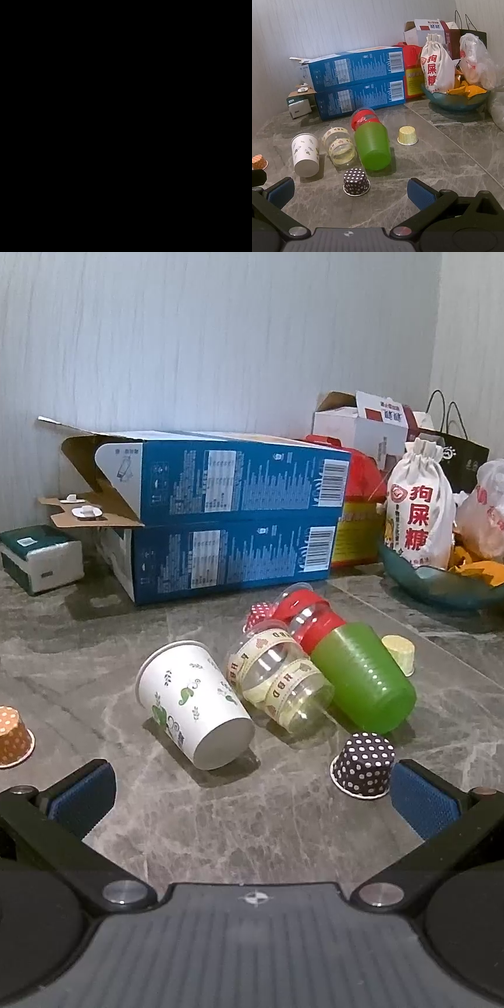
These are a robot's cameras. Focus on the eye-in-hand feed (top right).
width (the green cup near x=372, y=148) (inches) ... 2.4
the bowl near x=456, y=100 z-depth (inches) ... 16.3
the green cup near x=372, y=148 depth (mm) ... 316
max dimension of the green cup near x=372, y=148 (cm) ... 9.8
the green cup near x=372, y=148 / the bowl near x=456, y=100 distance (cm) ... 28.8
